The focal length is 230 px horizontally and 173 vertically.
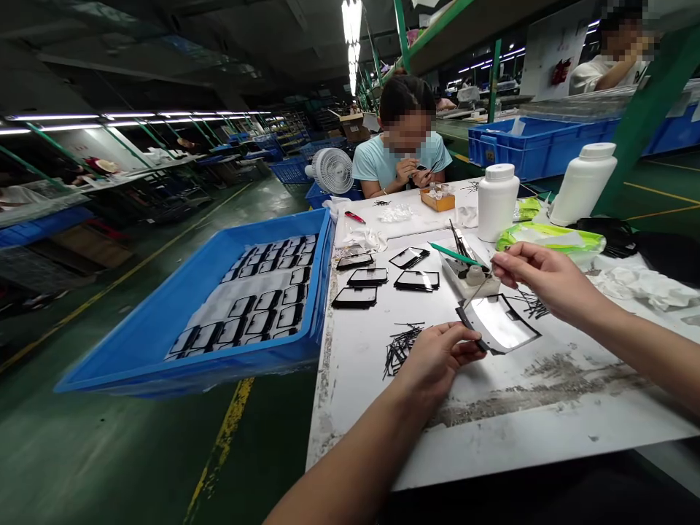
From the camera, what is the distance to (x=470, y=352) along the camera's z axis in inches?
9.29

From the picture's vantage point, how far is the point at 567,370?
8.66 inches

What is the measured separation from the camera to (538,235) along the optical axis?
1.130ft

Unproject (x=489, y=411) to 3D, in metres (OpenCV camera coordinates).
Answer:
(0.149, 0.214, 0.223)

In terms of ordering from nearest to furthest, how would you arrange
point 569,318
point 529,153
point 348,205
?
1. point 569,318
2. point 529,153
3. point 348,205

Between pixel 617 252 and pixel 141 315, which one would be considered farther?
pixel 141 315

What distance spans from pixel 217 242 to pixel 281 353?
677 mm

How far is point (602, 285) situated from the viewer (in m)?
0.275

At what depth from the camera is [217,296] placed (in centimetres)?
81.6

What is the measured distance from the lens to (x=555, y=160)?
582 millimetres

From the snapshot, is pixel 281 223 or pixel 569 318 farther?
pixel 281 223

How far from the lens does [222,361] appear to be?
474mm

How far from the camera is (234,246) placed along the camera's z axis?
3.352 feet

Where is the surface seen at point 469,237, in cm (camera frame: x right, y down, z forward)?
(27.6, -7.6, 48.8)

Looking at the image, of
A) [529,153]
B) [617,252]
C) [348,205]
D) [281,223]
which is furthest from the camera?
[281,223]

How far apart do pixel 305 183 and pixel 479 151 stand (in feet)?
10.483

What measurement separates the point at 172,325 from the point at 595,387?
89.7 centimetres

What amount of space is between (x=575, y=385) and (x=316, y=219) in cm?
91.2

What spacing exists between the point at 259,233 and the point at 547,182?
3.489 ft

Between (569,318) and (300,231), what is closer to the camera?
(569,318)

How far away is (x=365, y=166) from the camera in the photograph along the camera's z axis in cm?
93.1

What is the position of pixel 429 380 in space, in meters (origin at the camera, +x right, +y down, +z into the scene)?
(0.077, 0.151, 0.213)

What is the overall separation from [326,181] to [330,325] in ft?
3.789
